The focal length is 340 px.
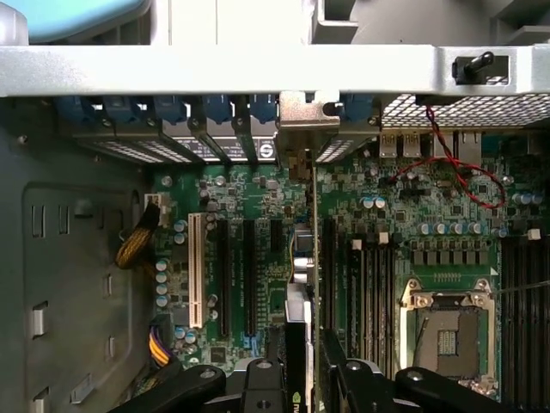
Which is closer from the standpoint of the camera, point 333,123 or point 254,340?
point 333,123

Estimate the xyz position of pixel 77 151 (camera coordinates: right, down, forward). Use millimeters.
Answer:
(-101, -31, 172)

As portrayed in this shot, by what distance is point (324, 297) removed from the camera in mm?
266

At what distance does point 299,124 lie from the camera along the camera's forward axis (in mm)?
132

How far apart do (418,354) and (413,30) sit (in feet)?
0.871

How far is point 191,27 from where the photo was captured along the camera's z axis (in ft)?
0.929

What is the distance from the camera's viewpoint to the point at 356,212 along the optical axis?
0.267 metres

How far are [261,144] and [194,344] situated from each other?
165 millimetres

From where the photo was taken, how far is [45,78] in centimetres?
11.2

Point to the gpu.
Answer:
(311, 257)

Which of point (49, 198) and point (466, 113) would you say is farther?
point (466, 113)

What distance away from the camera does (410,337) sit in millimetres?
267

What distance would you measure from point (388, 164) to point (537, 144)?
0.105m

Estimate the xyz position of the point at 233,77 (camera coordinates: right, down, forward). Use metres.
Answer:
(-0.014, -0.045, 0.113)

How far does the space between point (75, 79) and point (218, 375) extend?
0.106m

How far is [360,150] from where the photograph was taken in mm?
263

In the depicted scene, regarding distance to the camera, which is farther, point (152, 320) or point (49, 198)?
point (152, 320)

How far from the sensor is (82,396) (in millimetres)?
176

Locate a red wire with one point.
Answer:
(454, 162)
